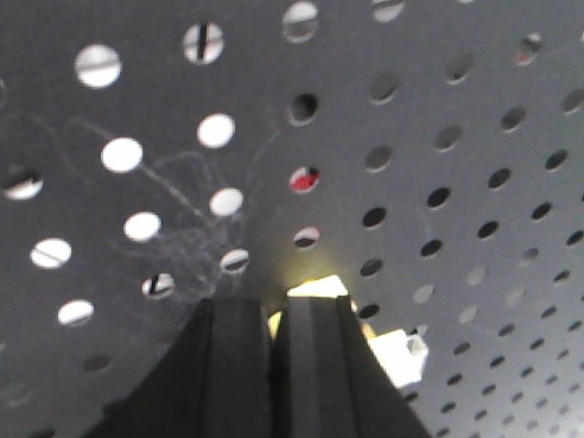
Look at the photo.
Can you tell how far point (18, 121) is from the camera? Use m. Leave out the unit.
0.088
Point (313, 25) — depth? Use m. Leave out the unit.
0.097
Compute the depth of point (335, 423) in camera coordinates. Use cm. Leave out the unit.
7.8
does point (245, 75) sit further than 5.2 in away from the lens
nope
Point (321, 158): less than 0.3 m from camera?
yep
